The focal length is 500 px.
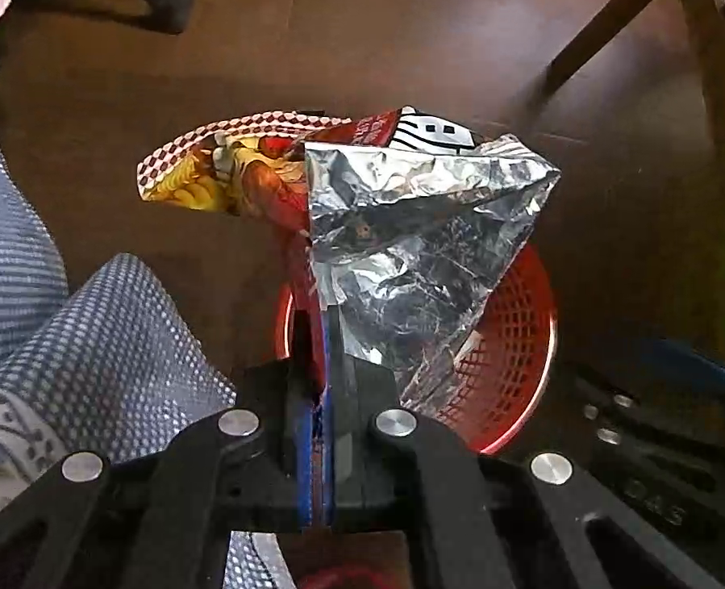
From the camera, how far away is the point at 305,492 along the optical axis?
76 mm

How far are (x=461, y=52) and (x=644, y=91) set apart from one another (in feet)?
1.041

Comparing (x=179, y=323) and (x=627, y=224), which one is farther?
(x=627, y=224)

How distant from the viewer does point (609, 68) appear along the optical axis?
0.623 m

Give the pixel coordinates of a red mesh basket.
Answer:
[512,369]

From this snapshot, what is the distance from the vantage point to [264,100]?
0.529 m

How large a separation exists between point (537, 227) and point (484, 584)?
1.873ft

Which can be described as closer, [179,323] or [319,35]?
[179,323]

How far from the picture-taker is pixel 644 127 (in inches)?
24.62

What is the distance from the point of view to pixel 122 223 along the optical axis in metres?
0.494

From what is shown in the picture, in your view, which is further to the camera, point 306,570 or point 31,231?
point 306,570

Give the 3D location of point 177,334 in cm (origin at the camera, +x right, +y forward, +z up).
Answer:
(-12.0, 31.0, -2.9)

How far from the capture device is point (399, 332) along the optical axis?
0.135 meters

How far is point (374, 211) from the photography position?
0.387 ft

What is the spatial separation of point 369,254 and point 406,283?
0.046ft

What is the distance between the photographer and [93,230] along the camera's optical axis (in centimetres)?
48.7

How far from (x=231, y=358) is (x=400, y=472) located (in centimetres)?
44.9

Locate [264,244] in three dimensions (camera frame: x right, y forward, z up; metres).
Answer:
(-0.104, 0.520, 0.052)
